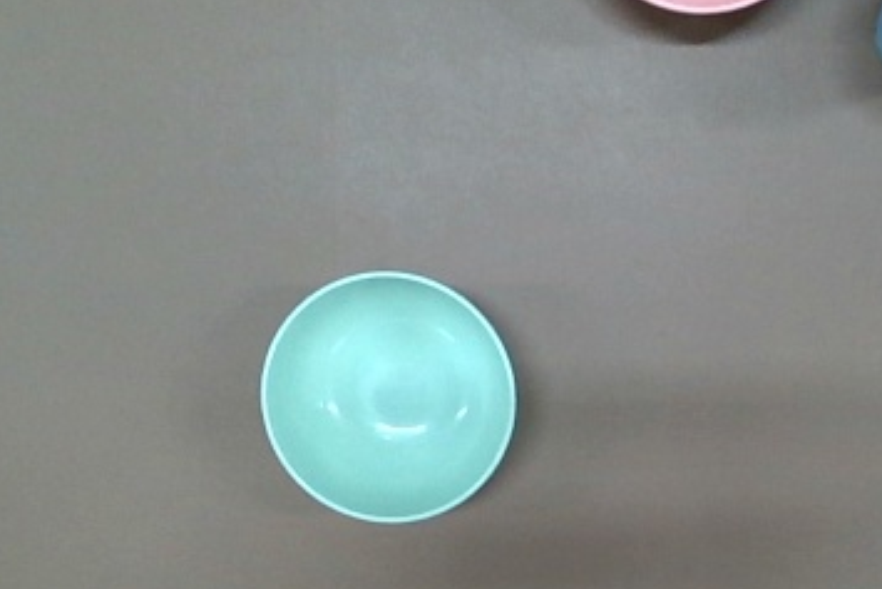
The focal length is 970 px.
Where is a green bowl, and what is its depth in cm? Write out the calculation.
Position in the image: (388, 374)
Edges: (262, 396), (513, 396)
Size in pixels = 513 - 262 = 251 px
Real size: about 13.4 cm
Distance from the camera = focal length * real size / size in pixels = 970 * 13.4 / 251 = 51.8 cm
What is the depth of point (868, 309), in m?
0.547
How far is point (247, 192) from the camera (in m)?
0.543
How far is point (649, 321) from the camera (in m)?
0.551
